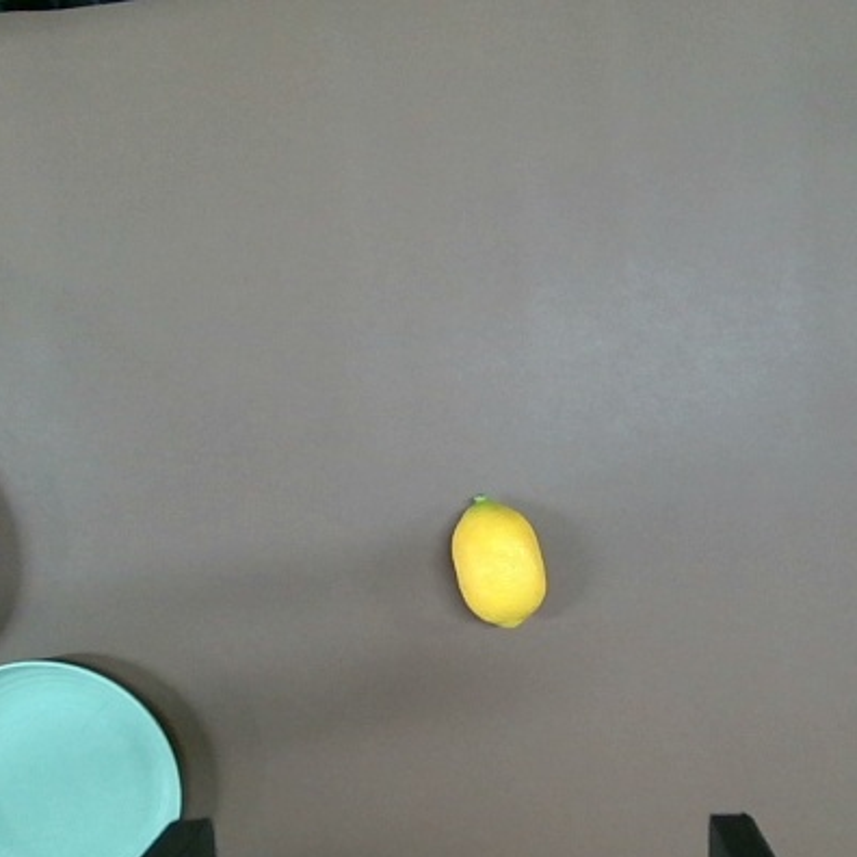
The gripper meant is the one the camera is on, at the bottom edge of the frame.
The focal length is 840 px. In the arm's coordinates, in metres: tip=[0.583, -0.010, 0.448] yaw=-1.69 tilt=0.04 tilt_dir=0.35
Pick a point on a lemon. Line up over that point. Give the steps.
Lemon: pixel (498, 561)
Spot straight below the gripper: (508, 567)
Gap right in the picture ≈ -0.006 m
Gap up in the picture ≈ 0.003 m
Picture right, in the arm's axes = (cos(yaw), sin(yaw)) = (cos(-1.69), sin(-1.69)) = (-0.119, -0.993)
Picture up, in the arm's axes = (-sin(yaw), cos(yaw)) = (0.993, -0.119)
Move = gap right · picture right + gap up · picture up = -0.006 · (-0.119, -0.993) + 0.003 · (0.993, -0.119) = (0.004, 0.006) m
Target = tip + move = (0.583, -0.010) + (0.004, 0.006) = (0.587, -0.004) m
Length of the move = √(0.004² + 0.006²) = 0.007 m
Lined up before moving (within 0.02 m)? 0.007 < 0.02, so yes
